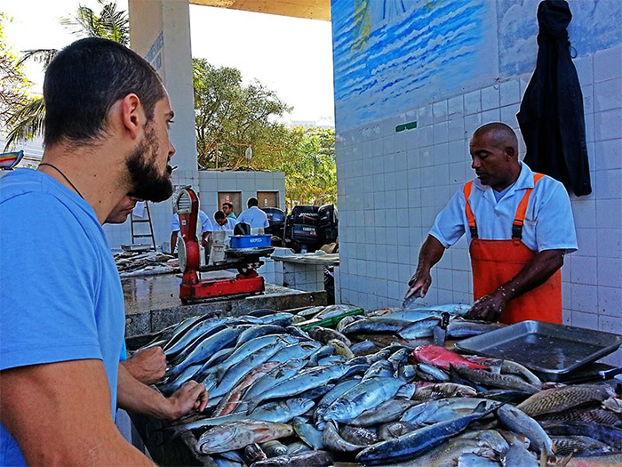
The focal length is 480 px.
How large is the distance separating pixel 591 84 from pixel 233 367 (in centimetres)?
371

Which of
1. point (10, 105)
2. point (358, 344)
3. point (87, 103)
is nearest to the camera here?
point (87, 103)

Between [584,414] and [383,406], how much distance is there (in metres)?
0.68

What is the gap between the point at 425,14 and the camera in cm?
575

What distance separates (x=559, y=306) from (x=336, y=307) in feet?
5.00

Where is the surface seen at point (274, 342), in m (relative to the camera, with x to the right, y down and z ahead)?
(-0.18, 0.55, 2.39)

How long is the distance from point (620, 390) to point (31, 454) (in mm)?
1972

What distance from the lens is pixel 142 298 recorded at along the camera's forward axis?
15.6ft

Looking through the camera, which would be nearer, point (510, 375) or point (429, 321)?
point (510, 375)

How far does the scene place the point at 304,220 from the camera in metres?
13.3

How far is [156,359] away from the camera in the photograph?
89.7 inches

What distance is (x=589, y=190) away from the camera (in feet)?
13.0

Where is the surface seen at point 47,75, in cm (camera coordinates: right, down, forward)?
(-66, -39, 119)

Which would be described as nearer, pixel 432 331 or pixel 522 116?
pixel 432 331

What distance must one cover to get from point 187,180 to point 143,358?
10.2 meters

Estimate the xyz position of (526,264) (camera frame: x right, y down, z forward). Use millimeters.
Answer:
(1410, 203, 3125)

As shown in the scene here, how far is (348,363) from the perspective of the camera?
6.97 feet

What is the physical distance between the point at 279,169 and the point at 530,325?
27.0 m

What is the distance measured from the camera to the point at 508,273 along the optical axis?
10.8 feet

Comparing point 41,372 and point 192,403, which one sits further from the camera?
point 192,403

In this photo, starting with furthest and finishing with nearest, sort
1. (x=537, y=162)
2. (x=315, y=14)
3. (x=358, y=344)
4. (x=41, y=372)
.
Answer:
(x=315, y=14) > (x=537, y=162) > (x=358, y=344) > (x=41, y=372)

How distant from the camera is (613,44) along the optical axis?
382 centimetres

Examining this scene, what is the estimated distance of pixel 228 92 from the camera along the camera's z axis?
25.1m
